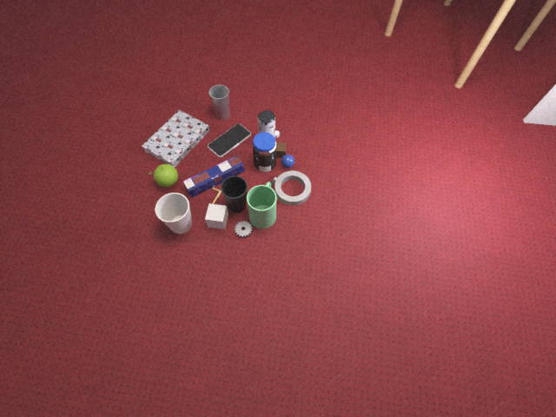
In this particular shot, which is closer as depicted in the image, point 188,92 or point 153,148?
point 153,148

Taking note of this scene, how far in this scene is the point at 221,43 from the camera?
4.600 feet

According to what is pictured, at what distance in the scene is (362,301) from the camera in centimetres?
90.4

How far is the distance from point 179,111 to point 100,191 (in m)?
0.377

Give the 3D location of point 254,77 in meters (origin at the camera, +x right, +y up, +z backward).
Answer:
(-0.092, 0.504, -1.306)

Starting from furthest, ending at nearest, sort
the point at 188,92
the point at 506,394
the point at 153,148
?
the point at 188,92
the point at 153,148
the point at 506,394

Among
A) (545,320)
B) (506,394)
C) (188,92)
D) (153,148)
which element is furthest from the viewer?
(188,92)

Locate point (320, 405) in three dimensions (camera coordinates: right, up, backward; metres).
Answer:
(0.098, -0.458, -0.789)

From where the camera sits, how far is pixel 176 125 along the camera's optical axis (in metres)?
1.154

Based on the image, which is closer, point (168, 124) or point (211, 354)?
point (211, 354)

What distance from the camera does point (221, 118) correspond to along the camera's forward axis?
1.193 m

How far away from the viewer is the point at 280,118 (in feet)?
3.966

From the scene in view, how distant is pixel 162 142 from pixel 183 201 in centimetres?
28.6

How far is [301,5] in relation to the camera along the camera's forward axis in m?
1.534

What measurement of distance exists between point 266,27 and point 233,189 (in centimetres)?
85.5

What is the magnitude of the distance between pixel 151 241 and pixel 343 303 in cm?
56.8

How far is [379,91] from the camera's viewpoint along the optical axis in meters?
1.280

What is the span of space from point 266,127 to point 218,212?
0.303 m

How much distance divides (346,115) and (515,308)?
782 millimetres

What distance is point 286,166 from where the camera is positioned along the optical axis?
3.555 ft

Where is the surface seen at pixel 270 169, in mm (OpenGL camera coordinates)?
(-24, 124, -1090)

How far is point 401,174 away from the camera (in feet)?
3.615
